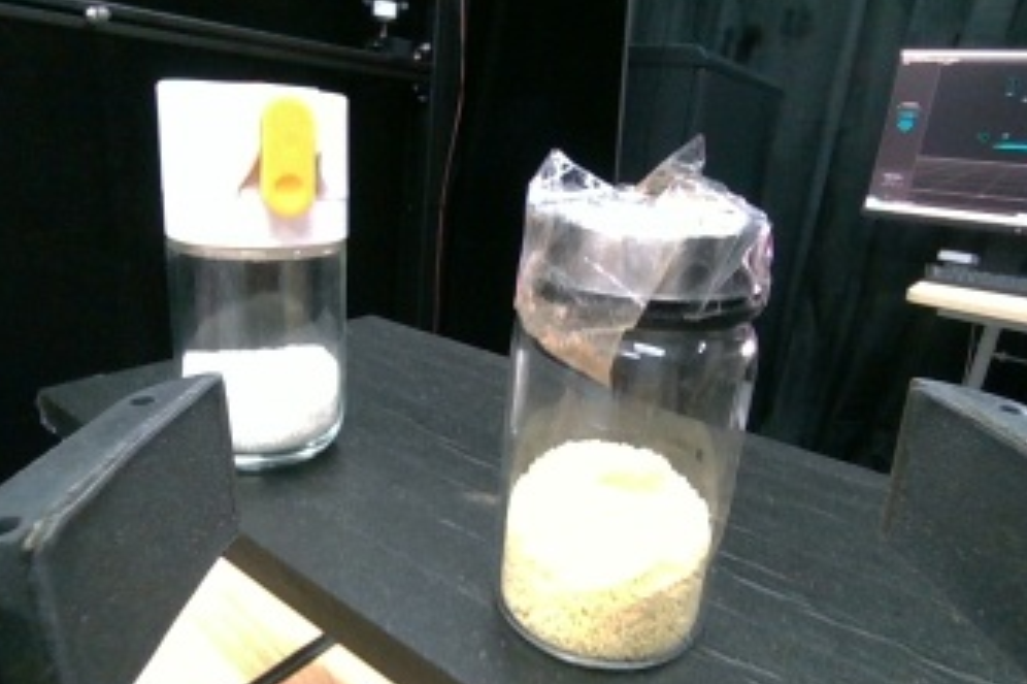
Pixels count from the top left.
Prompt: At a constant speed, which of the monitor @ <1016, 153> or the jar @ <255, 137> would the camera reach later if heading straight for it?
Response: the monitor

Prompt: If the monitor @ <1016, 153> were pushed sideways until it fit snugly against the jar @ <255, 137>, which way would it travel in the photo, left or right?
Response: left

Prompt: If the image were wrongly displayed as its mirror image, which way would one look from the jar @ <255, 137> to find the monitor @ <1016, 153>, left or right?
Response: left

